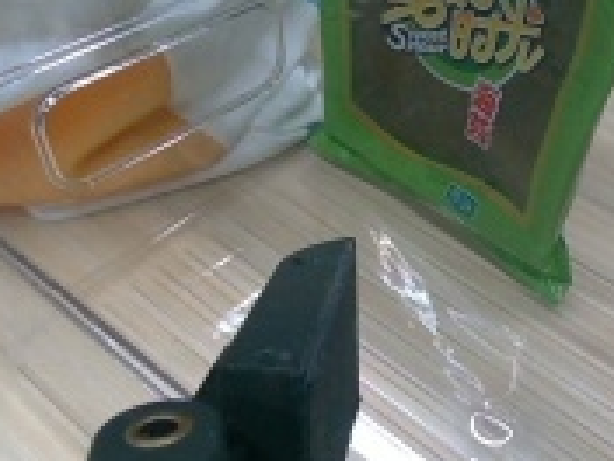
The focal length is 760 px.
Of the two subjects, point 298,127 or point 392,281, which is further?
point 298,127

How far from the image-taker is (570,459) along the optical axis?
199 millimetres

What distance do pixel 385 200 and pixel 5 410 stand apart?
0.14 metres

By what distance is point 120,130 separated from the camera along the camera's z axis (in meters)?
0.26

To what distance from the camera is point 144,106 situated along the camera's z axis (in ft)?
0.84

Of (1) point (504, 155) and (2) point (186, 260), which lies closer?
(1) point (504, 155)

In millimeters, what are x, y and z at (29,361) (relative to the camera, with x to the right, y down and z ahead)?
(-78, 38, 236)

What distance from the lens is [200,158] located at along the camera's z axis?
0.28 meters

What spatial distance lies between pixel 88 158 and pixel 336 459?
0.20 m

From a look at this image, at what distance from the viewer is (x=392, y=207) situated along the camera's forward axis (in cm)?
27.6

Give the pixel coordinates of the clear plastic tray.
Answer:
(434, 438)

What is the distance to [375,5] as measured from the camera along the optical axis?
23.6 centimetres

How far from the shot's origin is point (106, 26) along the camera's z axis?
21.6cm

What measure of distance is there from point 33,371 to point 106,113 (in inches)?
3.15

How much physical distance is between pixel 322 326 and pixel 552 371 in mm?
161

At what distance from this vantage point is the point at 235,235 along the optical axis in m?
0.27

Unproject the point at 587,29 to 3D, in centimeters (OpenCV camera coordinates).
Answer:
(7.1, -5.1, 18.3)

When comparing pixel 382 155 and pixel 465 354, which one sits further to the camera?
pixel 382 155
